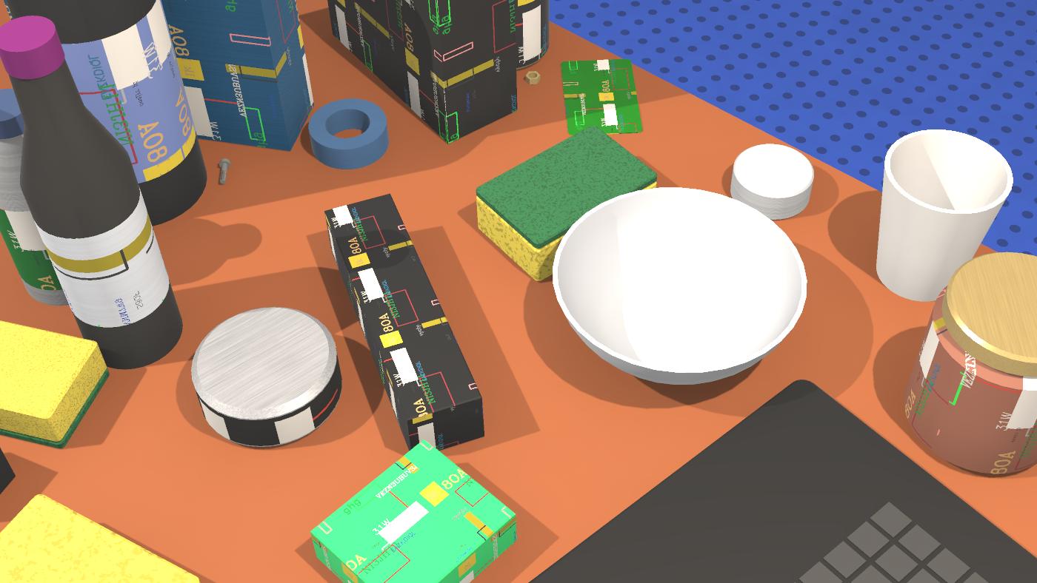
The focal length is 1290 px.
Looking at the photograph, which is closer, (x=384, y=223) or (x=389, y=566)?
(x=389, y=566)

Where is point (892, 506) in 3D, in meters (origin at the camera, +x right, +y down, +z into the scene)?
(0.204, 0.117, 0.706)

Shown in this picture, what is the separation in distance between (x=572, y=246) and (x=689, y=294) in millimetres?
85

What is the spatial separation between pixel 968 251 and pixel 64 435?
55.1cm

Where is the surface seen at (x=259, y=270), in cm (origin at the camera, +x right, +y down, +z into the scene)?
(-17.1, -1.4, 85.2)

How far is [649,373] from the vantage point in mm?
733

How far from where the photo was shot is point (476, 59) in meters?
0.896

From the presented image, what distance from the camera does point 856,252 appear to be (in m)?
0.853

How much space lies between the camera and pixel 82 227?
2.319 feet

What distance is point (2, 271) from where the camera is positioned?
0.856 m

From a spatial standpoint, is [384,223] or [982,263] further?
[384,223]

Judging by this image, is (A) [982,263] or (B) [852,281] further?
(B) [852,281]

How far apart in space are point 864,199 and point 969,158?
0.098 m

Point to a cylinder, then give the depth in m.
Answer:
(772, 180), 0.867 m

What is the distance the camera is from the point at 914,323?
0.811 m

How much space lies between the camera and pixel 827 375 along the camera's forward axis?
2.573ft

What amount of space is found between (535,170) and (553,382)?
154 mm

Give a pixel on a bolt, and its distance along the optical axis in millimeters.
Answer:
[224, 167], 912 millimeters

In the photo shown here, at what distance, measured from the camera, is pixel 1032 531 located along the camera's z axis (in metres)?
0.709
